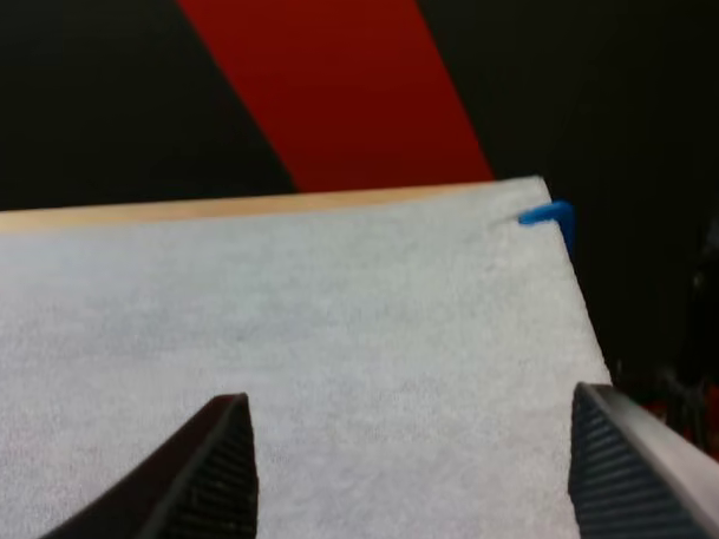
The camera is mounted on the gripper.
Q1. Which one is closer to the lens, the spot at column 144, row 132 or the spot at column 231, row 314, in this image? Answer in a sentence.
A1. The spot at column 231, row 314 is the nearer one.

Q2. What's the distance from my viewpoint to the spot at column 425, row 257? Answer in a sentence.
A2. I'd estimate 68.3 centimetres.

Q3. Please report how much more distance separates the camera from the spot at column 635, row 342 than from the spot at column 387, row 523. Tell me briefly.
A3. By about 79.4 centimetres.

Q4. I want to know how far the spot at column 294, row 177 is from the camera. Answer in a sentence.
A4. It's about 107.9 centimetres away.

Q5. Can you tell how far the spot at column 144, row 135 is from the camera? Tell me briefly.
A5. About 104.4 centimetres.

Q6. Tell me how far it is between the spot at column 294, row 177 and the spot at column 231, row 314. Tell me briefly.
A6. Looks like 46.9 centimetres.

